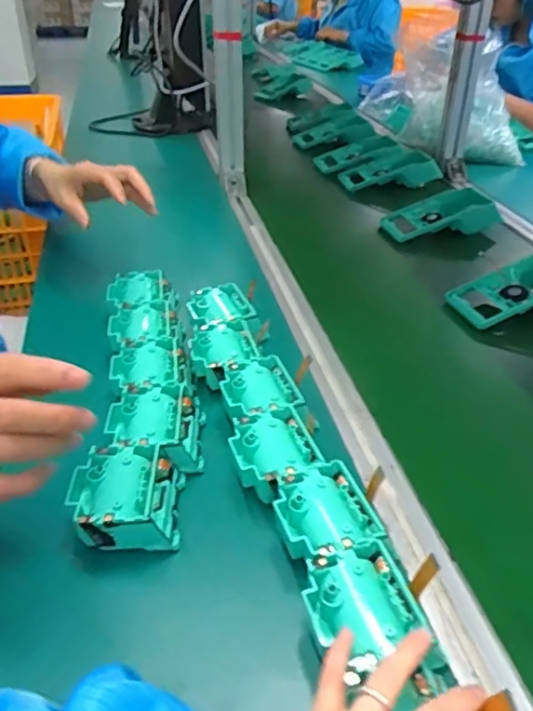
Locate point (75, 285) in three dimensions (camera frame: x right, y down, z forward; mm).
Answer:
(-265, -98, 818)

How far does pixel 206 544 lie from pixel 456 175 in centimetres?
93.7

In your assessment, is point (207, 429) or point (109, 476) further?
point (207, 429)

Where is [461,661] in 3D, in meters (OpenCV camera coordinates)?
(0.125, 0.195, 0.387)

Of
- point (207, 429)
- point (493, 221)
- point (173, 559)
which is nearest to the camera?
point (173, 559)

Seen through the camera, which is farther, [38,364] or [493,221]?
[493,221]

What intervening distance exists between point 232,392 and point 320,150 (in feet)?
2.754

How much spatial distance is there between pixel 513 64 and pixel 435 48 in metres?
0.398

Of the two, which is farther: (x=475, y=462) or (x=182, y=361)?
(x=475, y=462)

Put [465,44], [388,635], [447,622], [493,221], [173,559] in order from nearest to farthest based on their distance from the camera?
[388,635], [447,622], [173,559], [493,221], [465,44]

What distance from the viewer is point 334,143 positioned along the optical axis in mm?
1242

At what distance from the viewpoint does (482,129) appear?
117.1 cm

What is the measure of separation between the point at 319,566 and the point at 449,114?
38.26 inches

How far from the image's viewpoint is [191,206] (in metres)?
1.119

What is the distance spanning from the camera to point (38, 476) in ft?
1.251

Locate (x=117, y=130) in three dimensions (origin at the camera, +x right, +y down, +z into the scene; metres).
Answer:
(-0.342, -0.516, 1.325)

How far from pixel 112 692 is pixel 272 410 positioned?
270mm

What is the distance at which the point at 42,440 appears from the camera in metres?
0.375

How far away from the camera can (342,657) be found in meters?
0.329

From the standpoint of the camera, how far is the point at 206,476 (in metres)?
0.513

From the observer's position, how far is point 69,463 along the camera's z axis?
468 mm

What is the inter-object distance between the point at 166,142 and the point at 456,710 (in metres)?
1.275

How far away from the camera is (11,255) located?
3.894ft
